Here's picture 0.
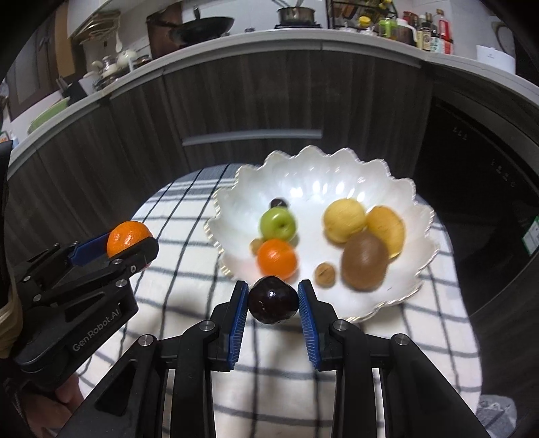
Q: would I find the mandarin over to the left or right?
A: left
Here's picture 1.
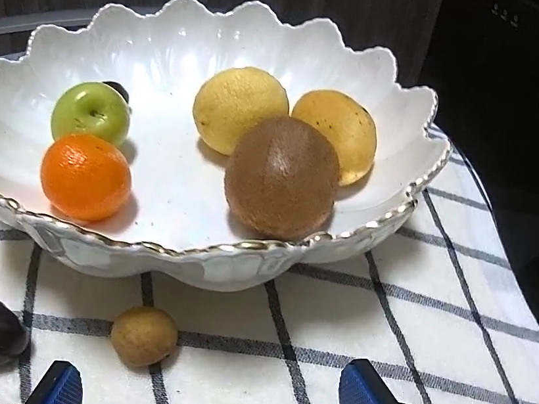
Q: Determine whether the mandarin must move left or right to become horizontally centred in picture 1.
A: right
